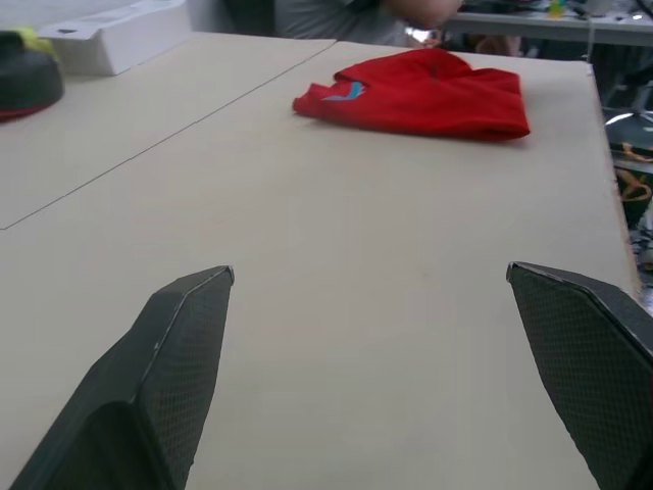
What distance separates pixel <604, 368> from pixel <633, 342> in centimetres?
Answer:
Measured in 3D, the distance from pixel <604, 368> to pixel <633, 342> is 0.8 centimetres.
Pixel <641, 314> is how far from pixel <635, 462> in centimetres?
Answer:
Pixel <635, 462> and pixel <641, 314> sit about 2.3 centimetres from each other.
For this image, determine the depth of pixel <635, 462>. Report lengths in centimetres.
Answer:
Seen from the camera, pixel <635, 462> lies at a depth of 6.2 centimetres.
At what distance from the camera does pixel <379, 141> appear in centimetres?
Answer:
The z-distance from the camera to pixel <379, 141> is 38.1 centimetres.
depth from camera for pixel <604, 368>
Report lengths in centimetres.
Answer:
Relative to the camera, pixel <604, 368> sits at a depth of 6.7 centimetres.
Can you tell how far pixel <286, 69> is from the camera in centimetres?
Answer:
The distance from the camera to pixel <286, 69> is 59.7 centimetres.
Give me the range from the camera to pixel <641, 314>. Report lengths in centimetres.
Answer:
Pixel <641, 314> is at a depth of 6.8 centimetres.
